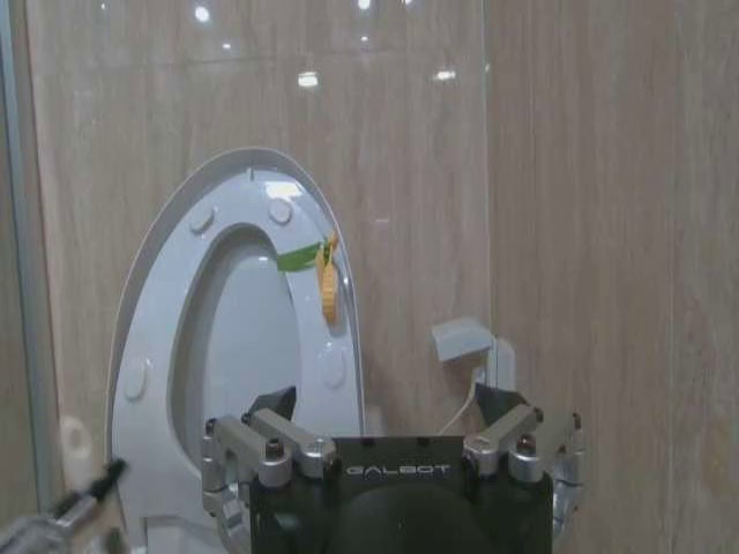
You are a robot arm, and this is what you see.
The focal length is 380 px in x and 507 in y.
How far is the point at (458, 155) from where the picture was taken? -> 0.876 metres
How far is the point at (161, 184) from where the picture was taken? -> 0.905 metres
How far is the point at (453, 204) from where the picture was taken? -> 0.880 metres
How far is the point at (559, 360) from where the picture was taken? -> 0.520 metres
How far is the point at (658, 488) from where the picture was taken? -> 0.339 metres
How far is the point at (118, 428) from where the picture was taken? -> 0.553 metres
